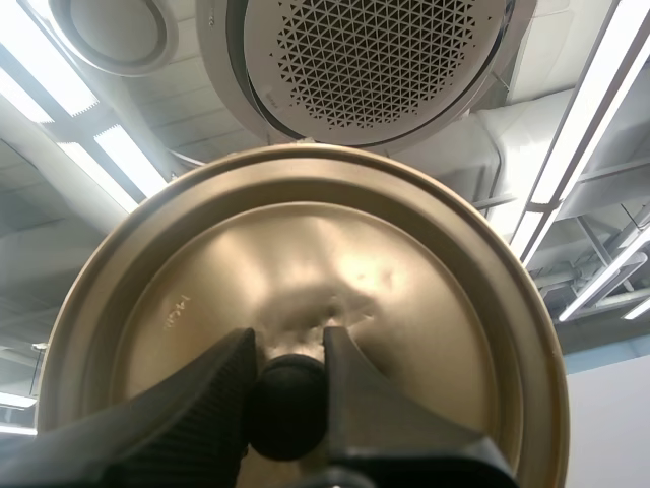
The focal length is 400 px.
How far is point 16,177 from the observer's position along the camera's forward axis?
2366 millimetres

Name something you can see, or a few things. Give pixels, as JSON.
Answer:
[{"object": "golden lid", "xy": [405, 306]}]

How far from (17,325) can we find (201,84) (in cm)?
202.0

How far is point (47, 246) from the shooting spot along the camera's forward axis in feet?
7.834

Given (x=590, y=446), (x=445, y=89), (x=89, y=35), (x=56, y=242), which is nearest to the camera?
(x=590, y=446)

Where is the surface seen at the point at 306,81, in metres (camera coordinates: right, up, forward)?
(-0.079, 0.490, 1.199)

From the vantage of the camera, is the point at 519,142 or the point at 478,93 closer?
the point at 478,93

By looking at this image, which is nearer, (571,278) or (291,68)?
(291,68)

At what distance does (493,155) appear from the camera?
1878 mm

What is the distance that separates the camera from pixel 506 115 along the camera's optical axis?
1996 millimetres

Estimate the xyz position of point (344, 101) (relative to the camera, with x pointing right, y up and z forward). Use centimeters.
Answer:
(4.1, 46.1, 128.4)

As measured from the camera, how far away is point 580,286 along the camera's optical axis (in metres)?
3.959

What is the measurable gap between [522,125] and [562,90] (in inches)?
11.35

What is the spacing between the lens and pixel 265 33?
1.049m

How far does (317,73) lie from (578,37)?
49.95 inches

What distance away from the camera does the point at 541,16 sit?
133.5cm

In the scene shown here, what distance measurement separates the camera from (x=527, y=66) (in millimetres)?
1760

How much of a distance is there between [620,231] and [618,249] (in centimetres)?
19.1
